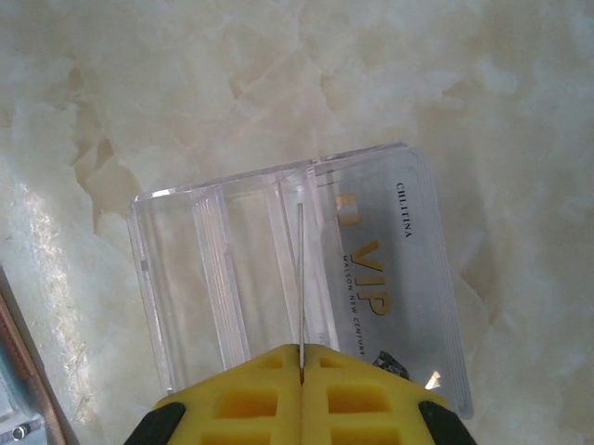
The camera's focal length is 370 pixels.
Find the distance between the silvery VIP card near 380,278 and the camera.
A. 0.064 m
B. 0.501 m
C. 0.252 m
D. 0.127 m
D.
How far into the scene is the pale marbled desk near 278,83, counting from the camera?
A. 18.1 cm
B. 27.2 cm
A.
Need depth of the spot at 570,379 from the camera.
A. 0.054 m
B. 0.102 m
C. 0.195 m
C.
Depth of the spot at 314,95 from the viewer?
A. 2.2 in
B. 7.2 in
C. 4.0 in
B.
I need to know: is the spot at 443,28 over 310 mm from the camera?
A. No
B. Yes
A.
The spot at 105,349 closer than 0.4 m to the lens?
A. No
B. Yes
B.
